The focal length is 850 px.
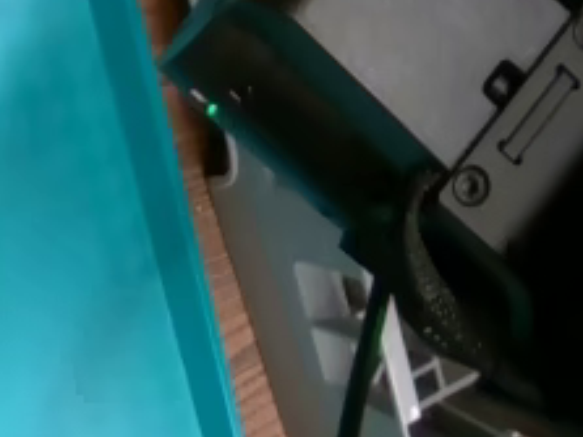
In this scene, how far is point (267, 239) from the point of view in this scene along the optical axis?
0.376 metres

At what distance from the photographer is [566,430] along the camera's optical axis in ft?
0.523

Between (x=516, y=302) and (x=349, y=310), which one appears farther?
(x=349, y=310)

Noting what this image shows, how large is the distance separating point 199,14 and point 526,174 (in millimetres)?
69

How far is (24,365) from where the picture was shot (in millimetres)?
364

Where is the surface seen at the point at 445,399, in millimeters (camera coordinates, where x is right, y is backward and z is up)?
(76, -459, -93)

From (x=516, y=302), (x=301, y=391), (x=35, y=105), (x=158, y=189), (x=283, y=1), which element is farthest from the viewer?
(x=301, y=391)

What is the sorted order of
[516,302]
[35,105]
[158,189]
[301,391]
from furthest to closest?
[301,391] > [158,189] > [35,105] > [516,302]

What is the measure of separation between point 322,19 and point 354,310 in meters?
0.217

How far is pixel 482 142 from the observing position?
161 millimetres

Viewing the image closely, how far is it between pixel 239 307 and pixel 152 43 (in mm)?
134

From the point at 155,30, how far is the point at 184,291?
118 mm

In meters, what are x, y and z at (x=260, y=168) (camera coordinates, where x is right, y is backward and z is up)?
(-0.014, -0.358, 0.020)

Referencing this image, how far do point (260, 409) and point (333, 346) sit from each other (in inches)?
3.18

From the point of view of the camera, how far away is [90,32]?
360mm

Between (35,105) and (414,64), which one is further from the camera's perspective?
(35,105)

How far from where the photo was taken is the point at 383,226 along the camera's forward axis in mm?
177

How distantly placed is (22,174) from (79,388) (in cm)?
10.3

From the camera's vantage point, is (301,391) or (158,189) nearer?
(158,189)

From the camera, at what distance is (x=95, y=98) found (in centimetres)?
36.5

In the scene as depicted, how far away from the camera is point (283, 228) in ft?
1.190

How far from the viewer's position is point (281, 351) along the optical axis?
16.13 inches

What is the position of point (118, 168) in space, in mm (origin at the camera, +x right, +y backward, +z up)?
(-77, -375, 22)
